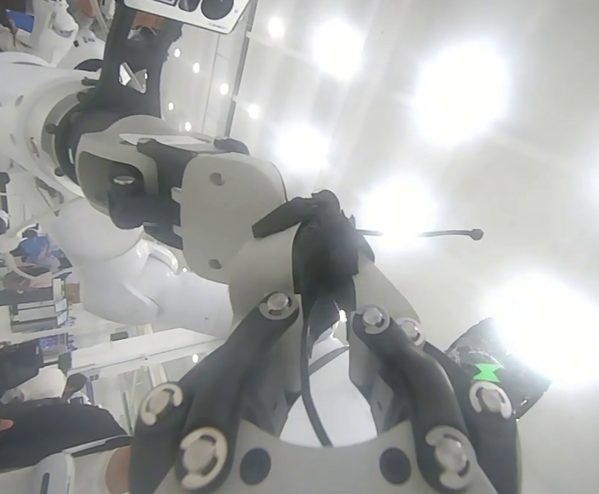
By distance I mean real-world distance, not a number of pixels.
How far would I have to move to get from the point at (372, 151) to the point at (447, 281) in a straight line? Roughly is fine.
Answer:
2.1 metres
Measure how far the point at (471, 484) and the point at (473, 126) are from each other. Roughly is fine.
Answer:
4.7 metres
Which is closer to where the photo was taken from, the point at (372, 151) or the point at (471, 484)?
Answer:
The point at (471, 484)
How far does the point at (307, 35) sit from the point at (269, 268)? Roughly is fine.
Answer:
5.7 metres
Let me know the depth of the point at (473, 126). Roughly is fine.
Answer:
3.9 metres
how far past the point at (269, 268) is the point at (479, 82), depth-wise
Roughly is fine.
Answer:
3.7 metres
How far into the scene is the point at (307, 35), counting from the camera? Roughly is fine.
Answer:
4.8 metres
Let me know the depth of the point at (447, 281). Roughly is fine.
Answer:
4.3 metres
